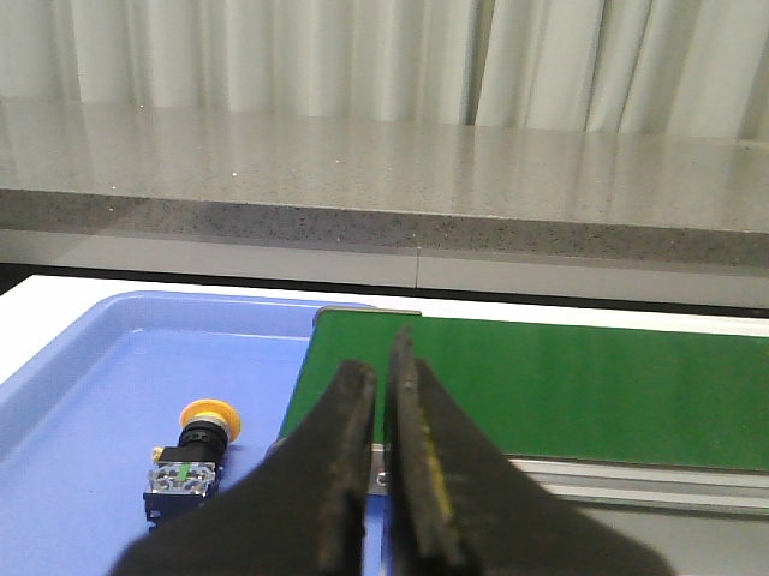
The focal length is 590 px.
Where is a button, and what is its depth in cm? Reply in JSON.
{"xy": [194, 456], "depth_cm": 34.6}
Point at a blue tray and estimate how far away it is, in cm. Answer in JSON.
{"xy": [72, 397], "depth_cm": 43.3}
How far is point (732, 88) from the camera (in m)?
1.130
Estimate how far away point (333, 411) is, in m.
0.094
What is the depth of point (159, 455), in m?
0.349
